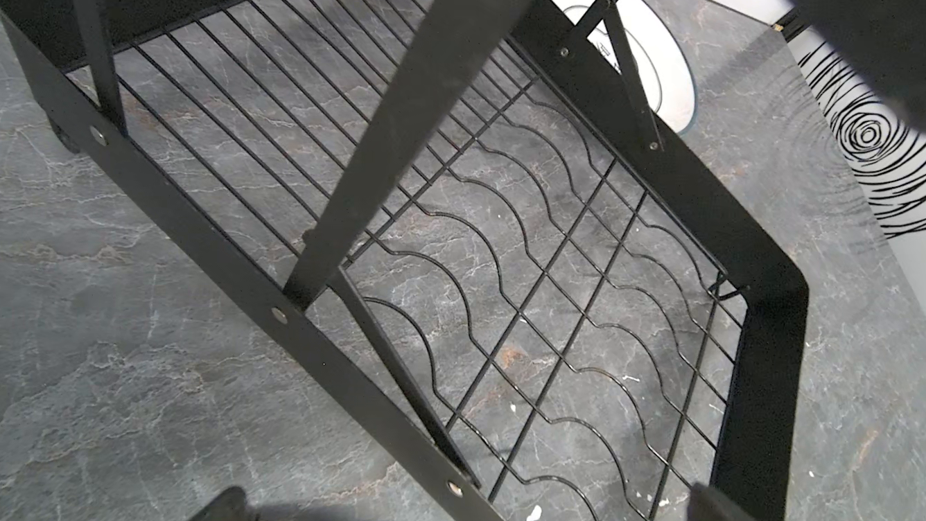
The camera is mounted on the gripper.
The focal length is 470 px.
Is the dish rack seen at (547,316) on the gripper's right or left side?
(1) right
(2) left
(1) right
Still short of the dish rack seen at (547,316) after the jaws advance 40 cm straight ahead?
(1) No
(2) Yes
(1) No
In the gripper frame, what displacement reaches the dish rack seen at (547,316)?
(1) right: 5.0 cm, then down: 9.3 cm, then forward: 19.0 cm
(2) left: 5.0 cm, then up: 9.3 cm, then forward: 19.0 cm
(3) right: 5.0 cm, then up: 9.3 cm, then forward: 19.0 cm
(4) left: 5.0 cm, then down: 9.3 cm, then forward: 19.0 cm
(1) right: 5.0 cm, then down: 9.3 cm, then forward: 19.0 cm
